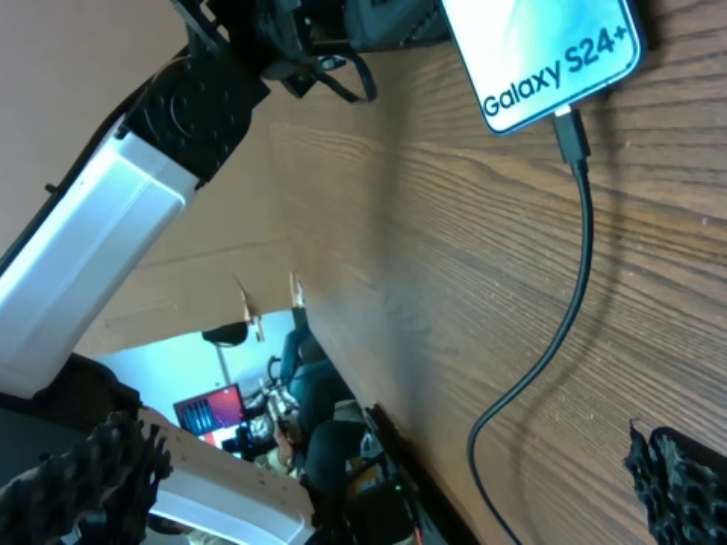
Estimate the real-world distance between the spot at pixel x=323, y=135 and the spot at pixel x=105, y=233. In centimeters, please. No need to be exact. Around 34 centimeters, point to point.
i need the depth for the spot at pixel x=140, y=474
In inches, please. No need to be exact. Around 4 inches.
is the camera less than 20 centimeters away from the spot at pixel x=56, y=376 no
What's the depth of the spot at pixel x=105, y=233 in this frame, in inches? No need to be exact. Maybe 12 inches.
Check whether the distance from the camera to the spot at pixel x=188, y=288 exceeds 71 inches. no
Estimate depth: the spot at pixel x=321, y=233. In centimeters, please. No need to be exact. Its depth is about 74 centimeters.
